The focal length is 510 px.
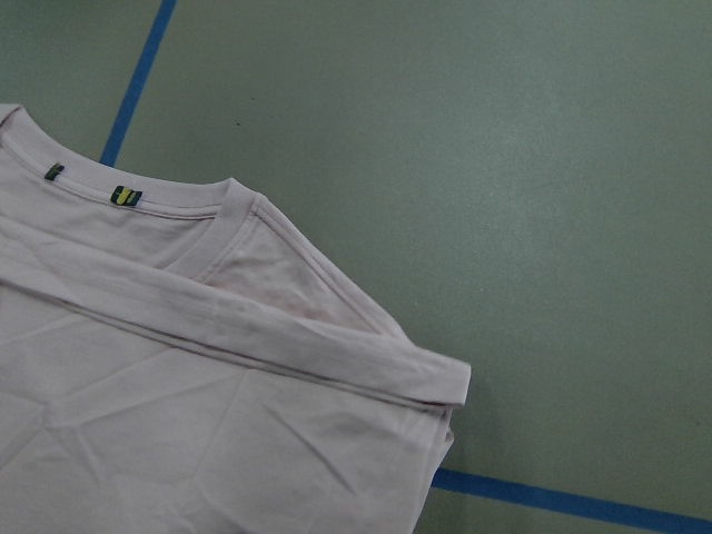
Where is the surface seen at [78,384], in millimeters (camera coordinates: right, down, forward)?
(-150, 64, 276)

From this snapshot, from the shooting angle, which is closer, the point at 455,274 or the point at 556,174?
the point at 455,274

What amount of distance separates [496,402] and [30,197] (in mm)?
299

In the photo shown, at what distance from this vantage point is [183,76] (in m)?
0.343

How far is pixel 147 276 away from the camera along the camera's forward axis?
296 mm

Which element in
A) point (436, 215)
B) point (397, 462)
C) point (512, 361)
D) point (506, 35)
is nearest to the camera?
point (397, 462)

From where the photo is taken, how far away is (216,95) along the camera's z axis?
33.8 centimetres

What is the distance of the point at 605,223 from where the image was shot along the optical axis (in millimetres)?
311

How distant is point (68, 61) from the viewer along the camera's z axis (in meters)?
0.345

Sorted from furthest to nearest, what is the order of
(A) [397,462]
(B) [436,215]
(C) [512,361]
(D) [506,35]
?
(D) [506,35] > (B) [436,215] > (C) [512,361] > (A) [397,462]

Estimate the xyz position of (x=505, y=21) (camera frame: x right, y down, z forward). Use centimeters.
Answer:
(10.3, -17.0, 35.9)

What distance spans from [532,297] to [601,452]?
0.288 feet

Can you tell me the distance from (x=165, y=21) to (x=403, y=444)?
0.319 metres

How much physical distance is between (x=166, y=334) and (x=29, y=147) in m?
0.156

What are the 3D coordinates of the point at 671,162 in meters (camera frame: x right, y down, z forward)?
(0.198, -0.065, 0.324)

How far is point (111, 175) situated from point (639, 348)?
1.072ft

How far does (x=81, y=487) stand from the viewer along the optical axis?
0.259 m

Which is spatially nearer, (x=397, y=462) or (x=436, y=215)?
(x=397, y=462)

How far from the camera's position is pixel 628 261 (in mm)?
303

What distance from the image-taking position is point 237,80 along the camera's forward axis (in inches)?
13.45

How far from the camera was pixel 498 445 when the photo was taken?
0.883 feet

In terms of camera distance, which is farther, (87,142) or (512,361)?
(87,142)

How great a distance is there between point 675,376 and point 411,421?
0.488 feet
